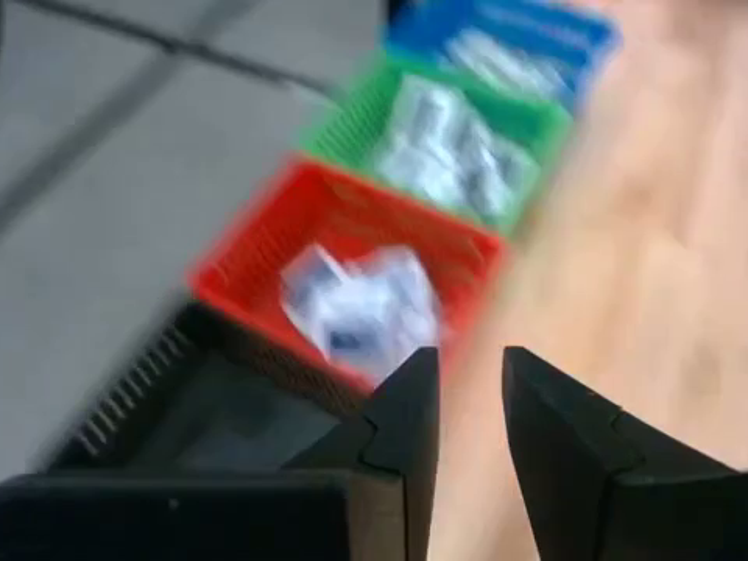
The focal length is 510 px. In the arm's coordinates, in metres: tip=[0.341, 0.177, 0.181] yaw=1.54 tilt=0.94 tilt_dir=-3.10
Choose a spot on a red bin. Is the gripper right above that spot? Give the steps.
Red bin: pixel (342, 296)
Going straight down, the gripper lands at: (484, 519)
Error right in the picture ≈ -0.081 m
Error up in the picture ≈ 0.124 m
Picture right, in the arm's axes = (cos(yaw), sin(yaw)) = (cos(1.54), sin(1.54)) = (0.031, 1.000)
Picture up, in the arm's axes = (-sin(yaw), cos(yaw)) = (-1.000, 0.031)
Move = error right × picture right + error up × picture up = -0.081 × (0.031, 1.000) + 0.124 × (-1.000, 0.031) = (-0.127, -0.077) m
New position = tip + move = (0.341, 0.177) + (-0.127, -0.077) = (0.214, 0.100) m
Length of the move = √((-0.127)² + (-0.077)²) = 0.149 m
Lined up (within 0.02 m)? 0.149 ≥ 0.02, so no
